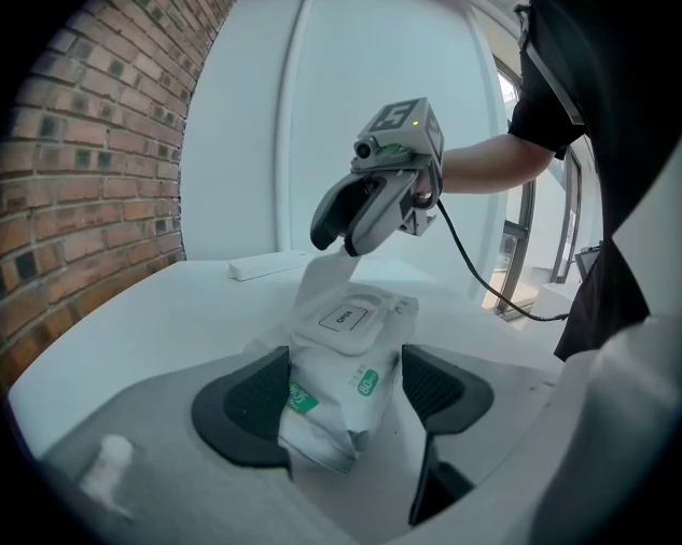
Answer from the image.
foreground pick, the spot at pixel (345, 213) vs the spot at pixel (323, 133): The spot at pixel (345, 213)
camera depth of the white wet wipes pack at (339, 368): 7.6cm
line length the hard lid at (345, 317) to the white wet wipes pack at (339, 368): 3.7cm
the hard lid at (345, 317) distance to camera: 10.8cm
point-to-point distance the spot at pixel (323, 133)–the spot at pixel (374, 143): 41.2cm
the spot at pixel (220, 210) camera depth: 45.0cm
line length the spot at pixel (345, 213) to the spot at pixel (222, 135): 57.6cm
